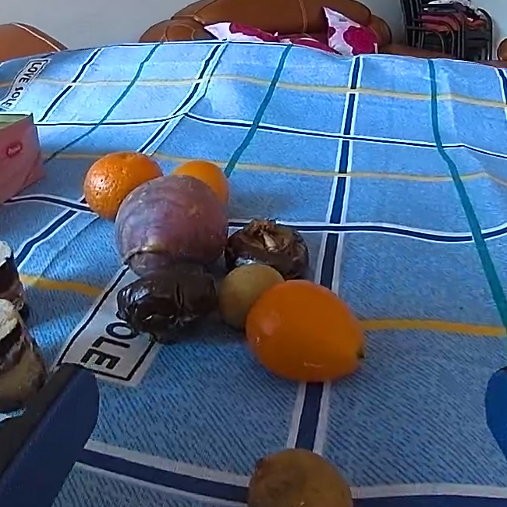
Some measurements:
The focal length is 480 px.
Q: Thinking about the wrinkled dark fruit at (x=160, y=304), would the small brown round fruit at (x=299, y=494) need to go farther away from the camera or closer to the camera to end up in the same spot?
A: farther
Q: Is the wrinkled dark fruit at (x=160, y=304) narrow enough relative to a 0.04 metres gripper opening?
A: yes
Q: If the small brown round fruit at (x=299, y=494) were picked up and set down at the wrinkled dark fruit at (x=160, y=304), which way would it have moved across the image: left or right?
A: left
Q: Which way in the image, up or down, should the robot move the small brown round fruit at (x=299, y=494) to put it at the wrinkled dark fruit at (x=160, y=304)?
A: up
